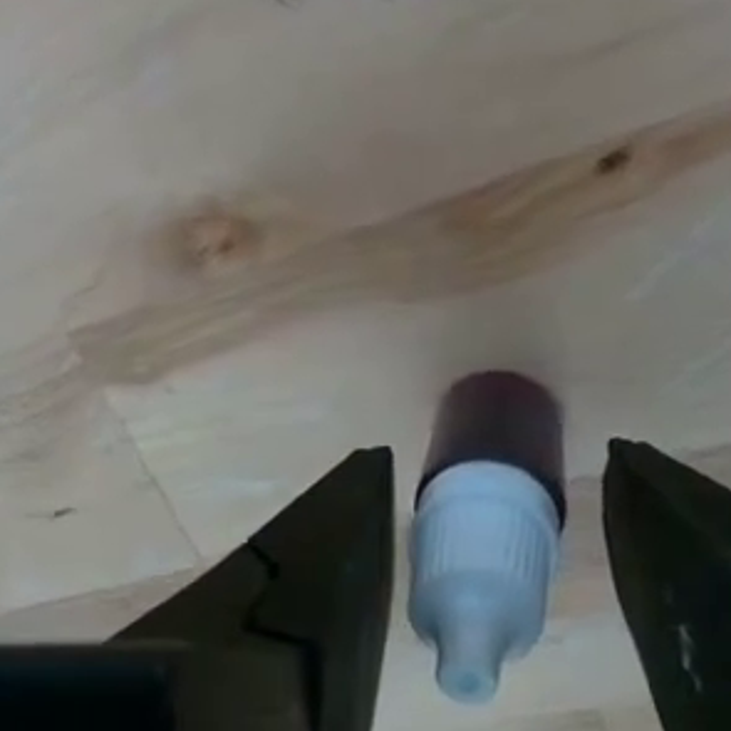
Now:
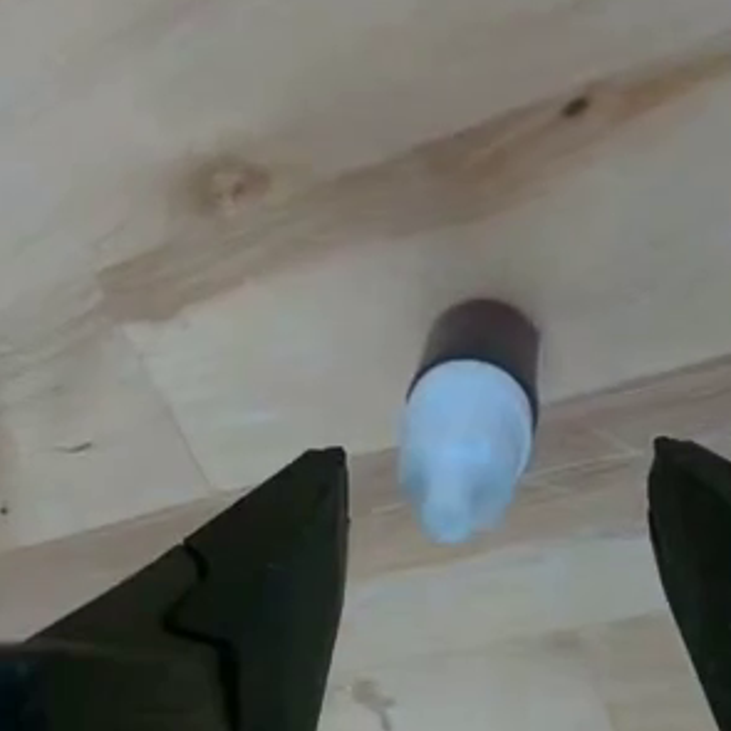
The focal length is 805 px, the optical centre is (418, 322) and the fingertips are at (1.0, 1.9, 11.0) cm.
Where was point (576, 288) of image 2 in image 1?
[607, 360]
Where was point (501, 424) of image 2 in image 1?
[525, 542]
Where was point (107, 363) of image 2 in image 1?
[86, 427]
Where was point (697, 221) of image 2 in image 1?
out of view
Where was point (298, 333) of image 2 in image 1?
[295, 401]
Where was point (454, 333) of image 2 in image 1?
[468, 411]
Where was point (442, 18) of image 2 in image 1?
[457, 60]
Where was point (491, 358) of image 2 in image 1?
[512, 457]
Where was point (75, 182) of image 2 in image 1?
[43, 234]
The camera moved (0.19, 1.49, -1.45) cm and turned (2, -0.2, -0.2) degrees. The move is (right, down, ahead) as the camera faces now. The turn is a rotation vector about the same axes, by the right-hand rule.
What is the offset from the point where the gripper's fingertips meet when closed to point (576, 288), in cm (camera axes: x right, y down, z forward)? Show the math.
Match in image 1: (607, 360)
Lens distortion: small
Without the rotation = (607, 360) rotated by (-2, 0.2, 0.2) degrees = (610, 389)
Disparity in y = 389 - 288 = 101 px
Pixels from centre = 389 - 322 = 67 px
Depth = (focal length · move down - pixels from centre · move ahead) / disparity = (805 · 1.49 - 67 · (-1.45)) / 101 = (1199.45 - (-97.15)) / 101 = 1296.6 / 101 = 12.8 cm
Right of the camera = (x - centre x) · depth / focal length = (576 - 418) · 12.8 / 805 = 2.5 cm
Down from the camera = (y - centre y) · depth / focal length = (288 - 322) · 12.8 / 805 = -0.5 cm
From the fingertips = (right, down, depth) - fingertips = (2.5, -0.5, 12.8) - (1.0, 1.9, 11.0) = (1.5, -2.4, 1.8) cm
Between the fingers? no
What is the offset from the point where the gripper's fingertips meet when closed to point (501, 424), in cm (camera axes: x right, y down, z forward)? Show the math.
Match in image 1: (525, 542)
Lens distortion: small
Without the rotation = (525, 542) rotated by (-2, 0.2, 0.2) degrees = (528, 573)
Disparity in y = 573 - 424 = 149 px
Pixels from centre = 573 - 322 = 251 px
Depth = (focal length · move down - pixels from centre · move ahead) / disparity = (805 · 1.49 - 251 · (-1.45)) / 149 = (1199.45 - (-363.95)) / 149 = 1563.4 / 149 = 10.5 cm
Right of the camera = (x - centre x) · depth / focal length = (501 - 418) · 10.5 / 805 = 1.1 cm
Down from the camera = (y - centre y) · depth / focal length = (424 - 322) · 10.5 / 805 = 1.3 cm
From the fingertips = (right, down, depth) - fingertips = (1.1, 1.3, 10.5) - (1.0, 1.9, 11.0) = (0.1, -0.6, -0.5) cm
Between the fingers? yes
